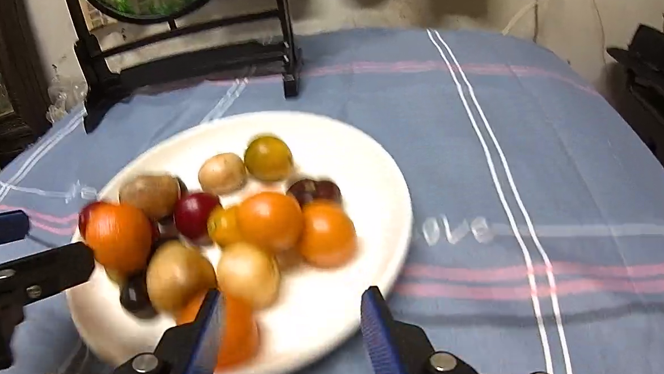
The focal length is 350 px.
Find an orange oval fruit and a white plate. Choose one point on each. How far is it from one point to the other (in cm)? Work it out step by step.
Orange oval fruit: pixel (329, 232), depth ≈ 20.1 cm
White plate: pixel (313, 314), depth ≈ 19.5 cm
Gap across the image ≈ 4.8 cm
Depth gap = 20.1 − 19.5 = 0.6 cm
Straight-line distance = √(gap across the image² + depth gap²) = √(4.8² + 0.6²) = 4.8 cm
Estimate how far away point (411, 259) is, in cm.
21.5
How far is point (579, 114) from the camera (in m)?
0.291
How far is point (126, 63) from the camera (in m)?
1.204
